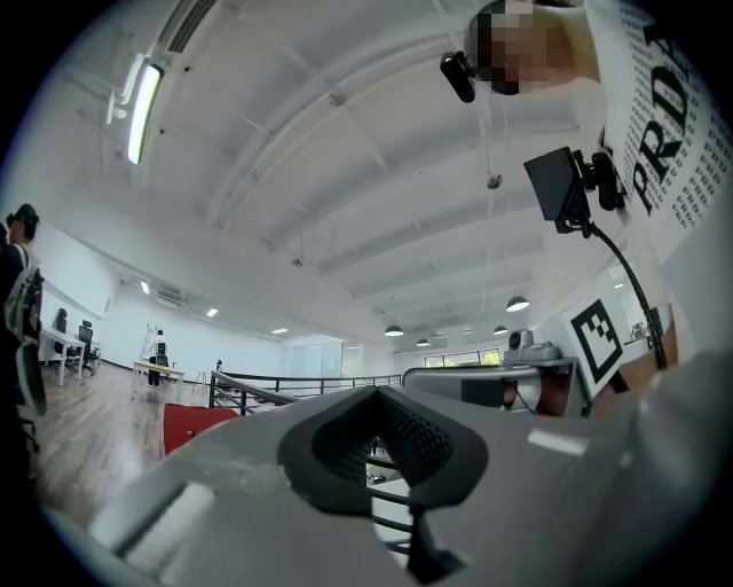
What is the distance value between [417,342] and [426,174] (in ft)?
19.274

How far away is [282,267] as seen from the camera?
339.9cm

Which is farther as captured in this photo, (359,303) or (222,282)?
(359,303)

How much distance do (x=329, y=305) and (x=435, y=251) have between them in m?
2.893

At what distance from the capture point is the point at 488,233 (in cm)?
292.6

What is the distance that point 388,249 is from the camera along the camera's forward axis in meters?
3.286

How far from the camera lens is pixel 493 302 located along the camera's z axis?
5.135m

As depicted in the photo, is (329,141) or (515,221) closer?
(329,141)

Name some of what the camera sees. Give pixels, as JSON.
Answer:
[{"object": "red table", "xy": [189, 421]}]

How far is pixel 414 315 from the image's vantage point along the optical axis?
6.357 metres

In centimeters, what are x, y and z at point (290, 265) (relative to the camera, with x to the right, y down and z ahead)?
(-175.5, -74.2, 358.8)

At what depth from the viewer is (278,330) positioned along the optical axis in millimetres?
6077

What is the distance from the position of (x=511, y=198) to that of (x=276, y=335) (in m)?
8.154

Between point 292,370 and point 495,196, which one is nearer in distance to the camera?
point 495,196

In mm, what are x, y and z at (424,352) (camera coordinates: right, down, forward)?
(2118, 2090, 6440)

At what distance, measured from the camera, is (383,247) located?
3352 mm

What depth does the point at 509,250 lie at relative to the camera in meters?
3.316

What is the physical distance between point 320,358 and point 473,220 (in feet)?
19.860
